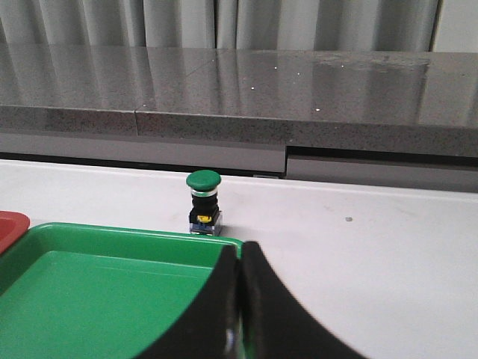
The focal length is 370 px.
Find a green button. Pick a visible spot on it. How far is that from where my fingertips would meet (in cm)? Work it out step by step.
Where the fingertips would meet: pixel (246, 271), depth ≈ 11.7 cm
Green button: pixel (205, 179), depth ≈ 39.7 cm
Ahead = object depth − fingertip depth = 39.7 − 11.7 = 28.0 cm
Right of the fingertips ≈ -3.7 cm
Down from the fingertips ≈ -2.2 cm
Total distance = √(ahead² + right² + down²) = √(28.0² + (-3.7)² + (-2.2)²) = 28.3 cm
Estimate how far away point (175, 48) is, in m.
1.033
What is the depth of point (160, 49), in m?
1.017
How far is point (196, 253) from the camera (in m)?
0.383
